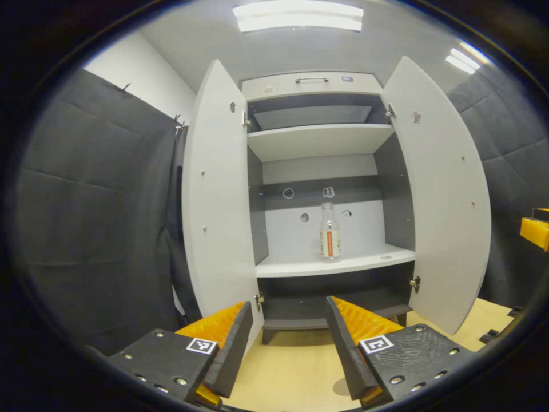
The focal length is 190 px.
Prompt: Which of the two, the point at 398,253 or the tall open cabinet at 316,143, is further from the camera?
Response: the tall open cabinet at 316,143

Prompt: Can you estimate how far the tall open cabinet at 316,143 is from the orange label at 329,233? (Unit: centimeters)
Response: 37.2 cm

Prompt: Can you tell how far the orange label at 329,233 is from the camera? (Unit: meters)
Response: 0.539 m

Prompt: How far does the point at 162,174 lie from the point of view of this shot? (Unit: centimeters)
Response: 101.1 cm

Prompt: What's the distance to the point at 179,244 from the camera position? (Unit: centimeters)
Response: 100.1 cm

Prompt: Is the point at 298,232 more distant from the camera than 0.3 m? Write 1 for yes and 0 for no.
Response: 1

